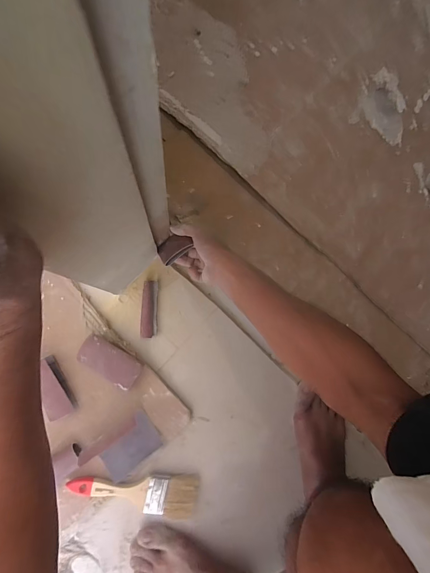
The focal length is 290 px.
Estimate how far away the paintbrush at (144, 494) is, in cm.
48.0
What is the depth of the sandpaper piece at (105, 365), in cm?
48.5
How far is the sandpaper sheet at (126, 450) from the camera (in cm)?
45.8
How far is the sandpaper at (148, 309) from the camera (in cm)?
51.2
